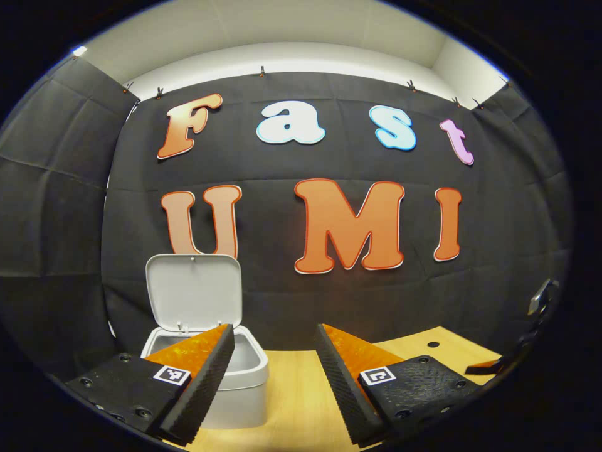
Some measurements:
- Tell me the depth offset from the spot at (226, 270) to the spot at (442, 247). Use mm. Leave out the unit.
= 237
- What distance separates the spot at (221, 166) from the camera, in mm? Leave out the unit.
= 677
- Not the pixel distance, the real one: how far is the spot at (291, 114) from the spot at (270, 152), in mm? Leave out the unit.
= 218
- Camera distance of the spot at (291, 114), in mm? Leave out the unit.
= 689
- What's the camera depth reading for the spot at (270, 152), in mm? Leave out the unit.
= 680
